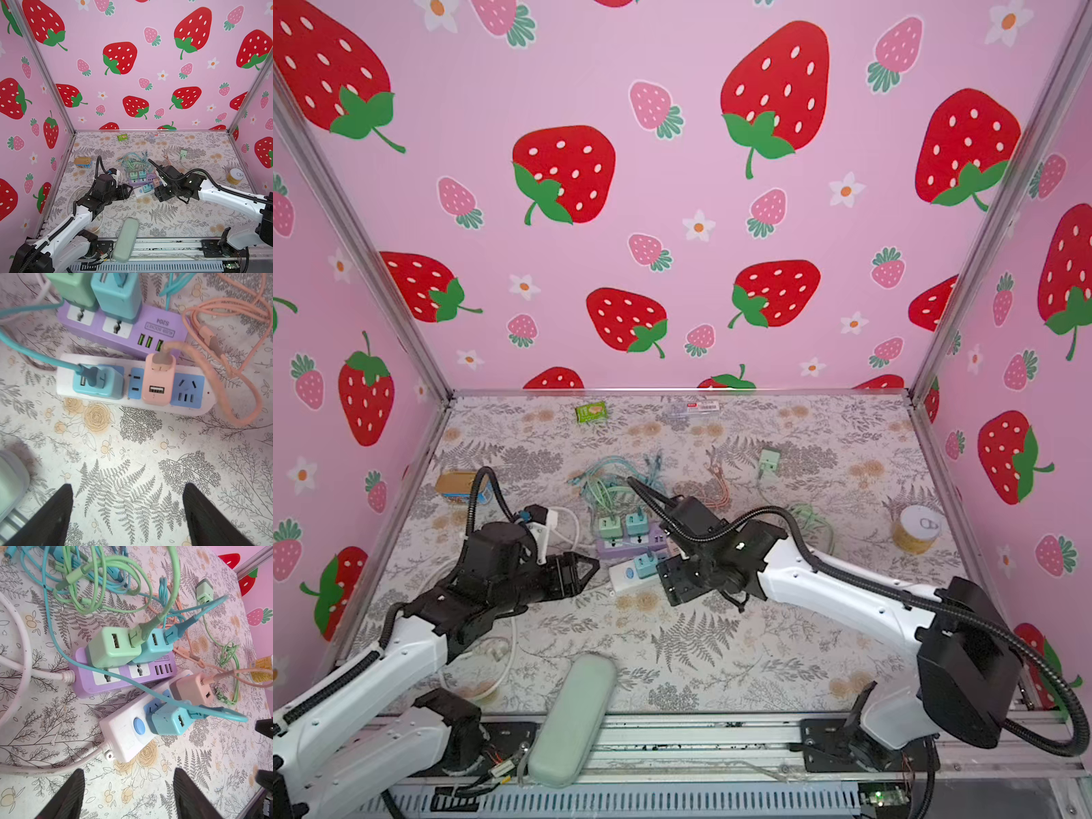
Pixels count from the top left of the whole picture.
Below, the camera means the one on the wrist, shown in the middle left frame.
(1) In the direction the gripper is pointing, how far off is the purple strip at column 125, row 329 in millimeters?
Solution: 136 millimeters
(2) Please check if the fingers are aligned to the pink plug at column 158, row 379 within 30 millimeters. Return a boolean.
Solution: false
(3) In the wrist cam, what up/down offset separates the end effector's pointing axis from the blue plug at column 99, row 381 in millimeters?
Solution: 48 millimeters up
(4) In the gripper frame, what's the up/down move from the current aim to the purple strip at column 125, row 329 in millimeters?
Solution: 82 millimeters up
